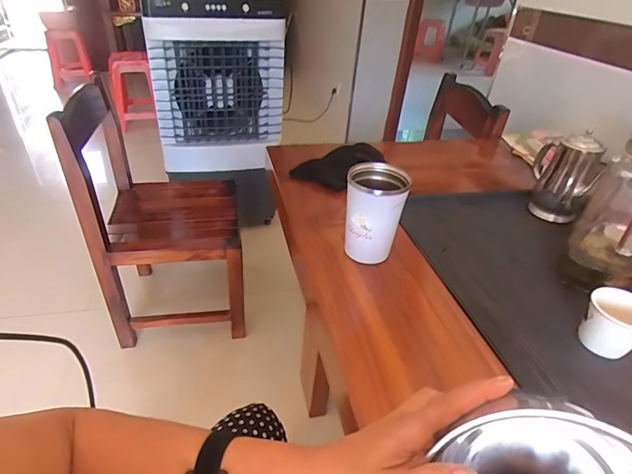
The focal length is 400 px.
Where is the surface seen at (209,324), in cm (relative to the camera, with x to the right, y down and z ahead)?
(-32.9, 26.7, 119.8)

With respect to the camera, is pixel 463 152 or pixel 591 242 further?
pixel 463 152

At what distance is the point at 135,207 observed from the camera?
3.794 ft

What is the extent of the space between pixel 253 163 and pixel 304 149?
59.8 centimetres

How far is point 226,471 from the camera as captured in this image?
283mm

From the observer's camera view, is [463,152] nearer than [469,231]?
No

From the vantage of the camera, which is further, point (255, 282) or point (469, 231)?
point (255, 282)

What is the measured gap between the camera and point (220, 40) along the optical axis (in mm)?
1328

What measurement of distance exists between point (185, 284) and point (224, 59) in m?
0.802

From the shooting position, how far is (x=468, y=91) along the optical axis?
51.96 inches

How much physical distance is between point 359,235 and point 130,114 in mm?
2494

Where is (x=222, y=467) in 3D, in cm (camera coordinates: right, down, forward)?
(-6.9, 16.7, 28.4)

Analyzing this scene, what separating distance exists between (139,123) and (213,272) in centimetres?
168.8

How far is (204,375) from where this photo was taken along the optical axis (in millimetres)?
1242

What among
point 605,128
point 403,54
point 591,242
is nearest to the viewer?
point 591,242

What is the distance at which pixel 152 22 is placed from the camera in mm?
1088

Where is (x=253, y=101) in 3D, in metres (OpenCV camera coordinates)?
(-0.242, -0.518, 1.508)

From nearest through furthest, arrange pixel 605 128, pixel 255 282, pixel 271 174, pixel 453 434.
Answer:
pixel 453 434 < pixel 605 128 < pixel 271 174 < pixel 255 282

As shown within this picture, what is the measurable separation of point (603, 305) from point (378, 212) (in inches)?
10.89

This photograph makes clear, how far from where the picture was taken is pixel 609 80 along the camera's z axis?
88.2cm

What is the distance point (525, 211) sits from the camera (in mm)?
772

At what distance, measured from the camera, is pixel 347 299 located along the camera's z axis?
1.864 feet

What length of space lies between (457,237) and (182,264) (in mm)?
979
